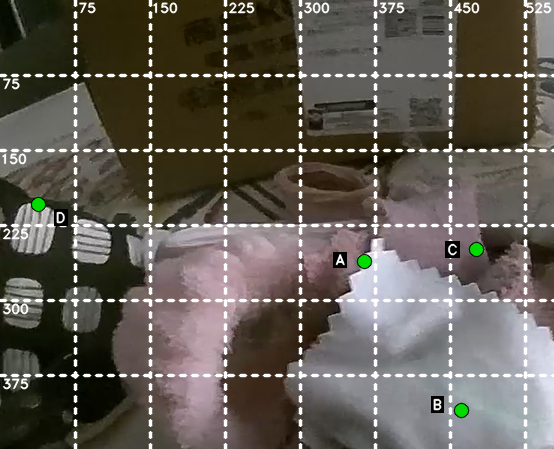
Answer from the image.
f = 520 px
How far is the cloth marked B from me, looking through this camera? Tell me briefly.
3.7 inches.
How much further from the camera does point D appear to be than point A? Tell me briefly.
Roughly 2.4 inches.
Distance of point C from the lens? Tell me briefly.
5.6 inches.
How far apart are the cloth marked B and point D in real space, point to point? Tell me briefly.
Around 6.1 inches.
